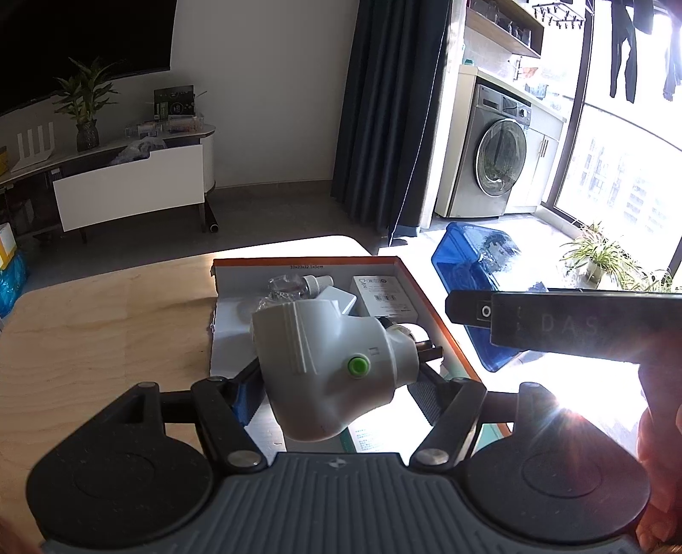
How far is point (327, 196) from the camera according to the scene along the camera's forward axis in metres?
1.771

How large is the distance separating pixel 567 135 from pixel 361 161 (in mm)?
1970

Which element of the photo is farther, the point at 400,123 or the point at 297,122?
the point at 297,122

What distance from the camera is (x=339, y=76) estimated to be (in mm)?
1403

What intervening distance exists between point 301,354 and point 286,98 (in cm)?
165.1

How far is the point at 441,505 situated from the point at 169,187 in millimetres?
1238

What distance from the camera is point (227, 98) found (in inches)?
49.83

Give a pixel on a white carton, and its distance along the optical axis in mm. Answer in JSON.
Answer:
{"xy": [381, 292], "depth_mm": 367}

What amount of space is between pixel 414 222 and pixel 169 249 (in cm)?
107.5

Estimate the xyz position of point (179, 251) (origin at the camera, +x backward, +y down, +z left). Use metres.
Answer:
(-1.165, -0.165, 0.656)

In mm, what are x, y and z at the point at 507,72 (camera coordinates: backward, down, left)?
(-1953, -1877, -1417)

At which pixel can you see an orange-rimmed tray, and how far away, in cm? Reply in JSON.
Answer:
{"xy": [419, 293], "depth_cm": 35.3}

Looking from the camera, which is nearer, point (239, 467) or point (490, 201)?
point (239, 467)

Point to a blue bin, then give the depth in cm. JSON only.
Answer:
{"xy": [472, 264], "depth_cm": 16.2}

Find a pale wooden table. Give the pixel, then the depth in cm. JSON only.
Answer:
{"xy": [106, 323], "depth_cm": 30.3}

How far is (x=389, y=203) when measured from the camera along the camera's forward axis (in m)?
1.368

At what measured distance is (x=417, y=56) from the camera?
0.977 meters

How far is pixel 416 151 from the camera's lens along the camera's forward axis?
3.725 feet

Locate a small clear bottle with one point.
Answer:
[298,286]

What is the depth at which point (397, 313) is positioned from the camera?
341mm

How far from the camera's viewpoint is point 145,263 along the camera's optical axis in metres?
1.070

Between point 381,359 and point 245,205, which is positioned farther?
point 245,205

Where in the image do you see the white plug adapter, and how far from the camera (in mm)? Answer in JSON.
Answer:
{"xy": [327, 366], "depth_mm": 112}
